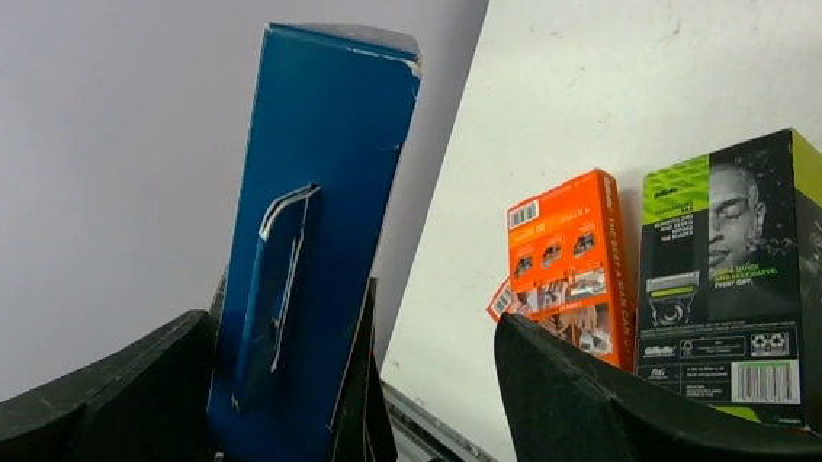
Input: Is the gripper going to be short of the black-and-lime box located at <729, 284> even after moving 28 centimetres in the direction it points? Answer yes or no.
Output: no
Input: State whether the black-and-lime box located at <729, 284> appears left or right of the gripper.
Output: right
